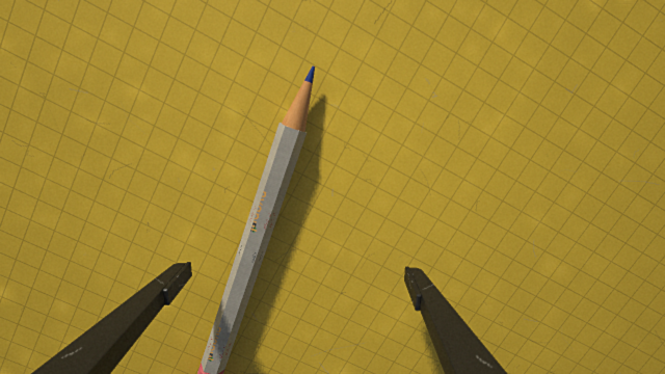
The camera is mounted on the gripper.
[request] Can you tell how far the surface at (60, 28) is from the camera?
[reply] It's 4.1 in away.
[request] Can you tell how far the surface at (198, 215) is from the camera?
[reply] It's 4.7 in away.
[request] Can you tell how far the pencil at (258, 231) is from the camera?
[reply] It's 4.4 in away.
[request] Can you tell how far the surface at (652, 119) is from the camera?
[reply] It's 4.6 in away.
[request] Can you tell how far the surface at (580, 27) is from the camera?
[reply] It's 4.3 in away.
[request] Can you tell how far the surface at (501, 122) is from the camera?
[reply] It's 4.5 in away.
